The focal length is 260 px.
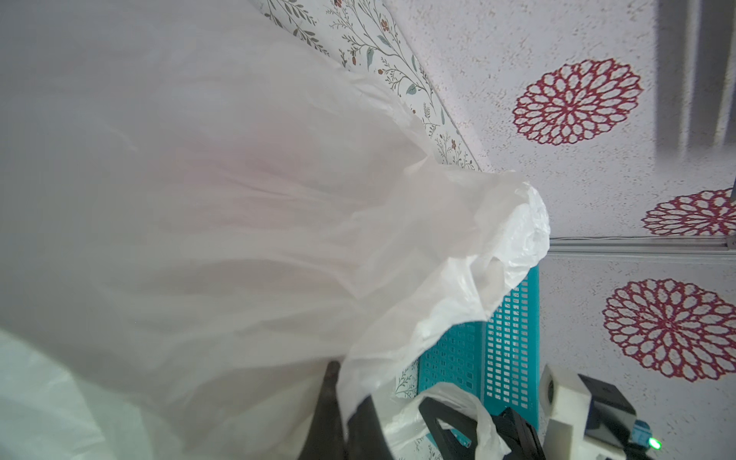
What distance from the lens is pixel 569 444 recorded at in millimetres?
182

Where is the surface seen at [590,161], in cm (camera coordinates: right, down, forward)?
(49.5, -12.9, 51.8)

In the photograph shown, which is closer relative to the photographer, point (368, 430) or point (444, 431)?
point (368, 430)

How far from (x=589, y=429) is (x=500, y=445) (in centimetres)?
6.6

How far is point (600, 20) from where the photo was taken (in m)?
0.34

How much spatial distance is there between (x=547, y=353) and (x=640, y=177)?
459 millimetres

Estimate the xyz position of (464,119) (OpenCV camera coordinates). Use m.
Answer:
(0.243, -0.215, 0.536)

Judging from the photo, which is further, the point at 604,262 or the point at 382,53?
the point at 604,262

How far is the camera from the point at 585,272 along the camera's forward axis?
0.73m

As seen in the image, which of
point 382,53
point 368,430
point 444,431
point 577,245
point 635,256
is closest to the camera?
point 368,430

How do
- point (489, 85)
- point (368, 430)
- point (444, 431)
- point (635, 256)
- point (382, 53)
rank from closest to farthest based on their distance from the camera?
1. point (368, 430)
2. point (444, 431)
3. point (382, 53)
4. point (489, 85)
5. point (635, 256)

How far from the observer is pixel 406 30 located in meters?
0.43

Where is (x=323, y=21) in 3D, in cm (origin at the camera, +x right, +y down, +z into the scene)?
(-2.9, -22.7, 29.8)

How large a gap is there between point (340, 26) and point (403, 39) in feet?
0.44

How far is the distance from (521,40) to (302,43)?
354mm

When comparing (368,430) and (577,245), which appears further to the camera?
(577,245)

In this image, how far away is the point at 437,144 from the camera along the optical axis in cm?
45.8

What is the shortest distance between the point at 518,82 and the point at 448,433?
0.51m

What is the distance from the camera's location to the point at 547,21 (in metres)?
0.36

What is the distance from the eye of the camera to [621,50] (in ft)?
1.19

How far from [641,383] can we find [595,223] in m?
0.35

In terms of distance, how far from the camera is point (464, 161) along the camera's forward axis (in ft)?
1.72

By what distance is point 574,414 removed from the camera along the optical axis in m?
0.18
